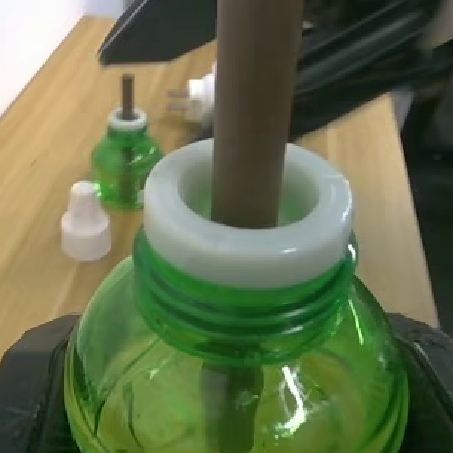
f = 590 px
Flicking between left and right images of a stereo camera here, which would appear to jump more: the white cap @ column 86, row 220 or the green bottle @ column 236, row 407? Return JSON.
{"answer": "the green bottle"}

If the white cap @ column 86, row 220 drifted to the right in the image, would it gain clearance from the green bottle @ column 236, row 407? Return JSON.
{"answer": "no"}

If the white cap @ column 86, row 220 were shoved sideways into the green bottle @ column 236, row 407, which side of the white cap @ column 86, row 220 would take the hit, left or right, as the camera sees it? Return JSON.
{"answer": "right"}

